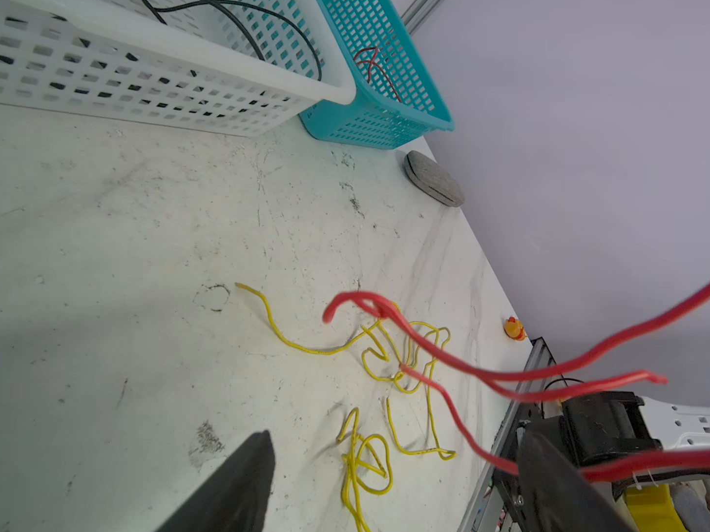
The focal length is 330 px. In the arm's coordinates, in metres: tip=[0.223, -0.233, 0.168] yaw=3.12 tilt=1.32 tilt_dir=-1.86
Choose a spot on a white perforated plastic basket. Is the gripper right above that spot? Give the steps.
White perforated plastic basket: pixel (45, 47)
Where the gripper would land: (188, 519)
Offset right in the picture: about -0.153 m
Offset up in the picture: about 0.151 m
Picture right, in the arm's axes = (cos(yaw), sin(yaw)) = (cos(3.12), sin(3.12)) = (-1.000, 0.022)
Picture up, in the arm's axes = (-sin(yaw), cos(yaw)) = (-0.022, -1.000)
Move = offset right * picture right + offset up * picture up = -0.153 * (-1.000, 0.022) + 0.151 * (-0.022, -1.000) = (0.150, -0.154) m
Goal = tip + move = (0.223, -0.233) + (0.150, -0.154) = (0.373, -0.387) m
Distance to move = sqrt(0.150^2 + (-0.154)^2) = 0.215 m
Lined up (within 0.02 m)? 0.215 >= 0.02, so no
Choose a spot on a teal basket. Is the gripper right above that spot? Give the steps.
Teal basket: pixel (381, 122)
Where the gripper would land: (188, 519)
Offset right in the picture: about 0.047 m
Offset up in the picture: about 0.367 m
Picture right, in the arm's axes = (cos(yaw), sin(yaw)) = (cos(3.12), sin(3.12)) = (-1.000, 0.022)
Picture up, in the arm's axes = (-sin(yaw), cos(yaw)) = (-0.022, -1.000)
Move = offset right * picture right + offset up * picture up = 0.047 * (-1.000, 0.022) + 0.367 * (-0.022, -1.000) = (-0.055, -0.366) m
Goal = tip + move = (0.223, -0.233) + (-0.055, -0.366) = (0.168, -0.599) m
Distance to move = sqrt((-0.055)^2 + (-0.366)^2) = 0.370 m
Lined up (within 0.02 m)? 0.370 >= 0.02, so no
